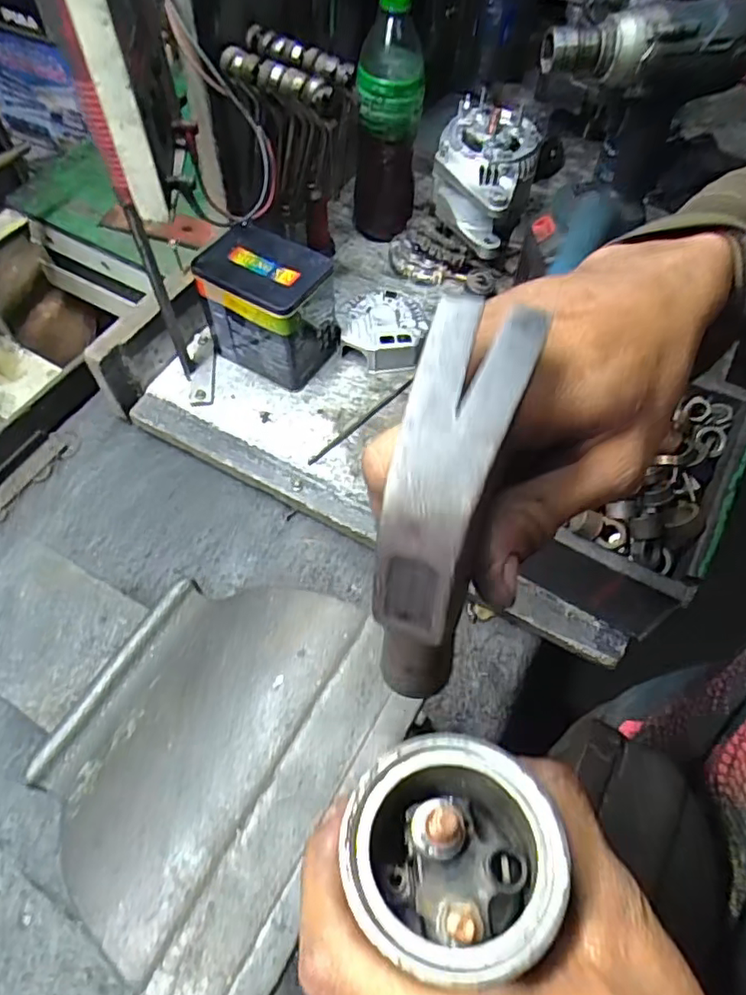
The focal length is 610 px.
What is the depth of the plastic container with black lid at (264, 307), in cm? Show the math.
Edge pixels: (266, 230), (268, 379)
Physical size ≈ 16.6 cm
Size in pixels = √((268 − 266)² + (379 − 230)²) = 149 px
Distance = focal length × physical size ÷ size in pixels = 610 × 16.6 ÷ 149 = 68.0 cm
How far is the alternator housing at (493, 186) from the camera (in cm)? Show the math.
Edge pixels: (521, 109), (477, 255)
Physical size ≈ 19.2 cm
Size in pixels = √((521 − 477)² + (255 − 109)²) = 152 px
Distance = focal length × physical size ÷ size in pixels = 610 × 19.2 ÷ 152 = 77.1 cm
